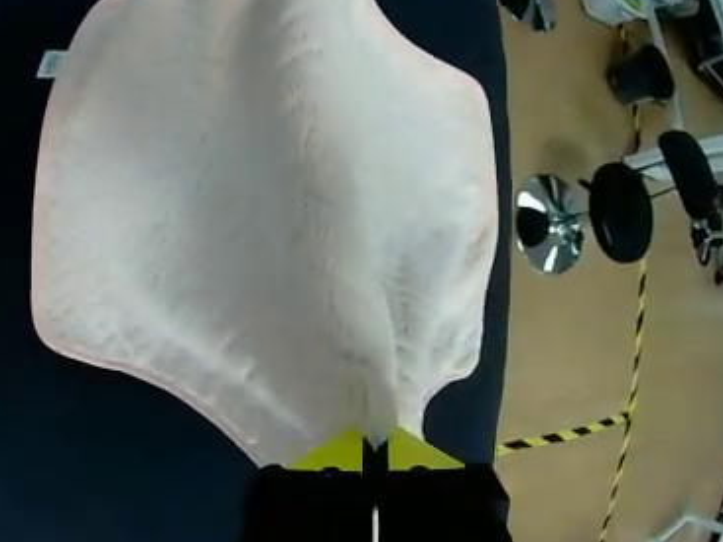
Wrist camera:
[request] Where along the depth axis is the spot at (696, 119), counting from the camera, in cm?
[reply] Its depth is about 193.6 centimetres.
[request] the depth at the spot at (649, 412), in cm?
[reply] About 163.7 centimetres.
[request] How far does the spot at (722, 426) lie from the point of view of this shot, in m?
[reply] Looks like 1.994 metres.
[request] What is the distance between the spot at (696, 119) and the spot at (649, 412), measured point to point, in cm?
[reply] Around 191.3 centimetres.
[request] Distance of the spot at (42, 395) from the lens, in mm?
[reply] Approximately 281 millimetres.
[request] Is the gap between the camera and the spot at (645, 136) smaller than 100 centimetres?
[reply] Nope.
